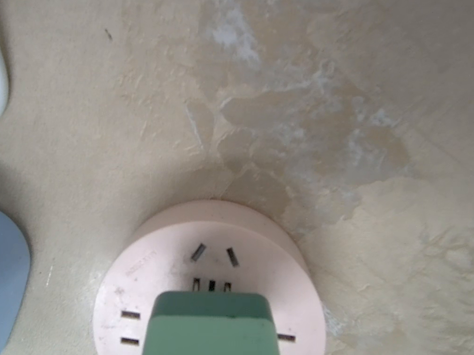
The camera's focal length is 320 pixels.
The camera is 14.4 centimeters above the table.
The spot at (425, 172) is 0.0 centimeters above the table.
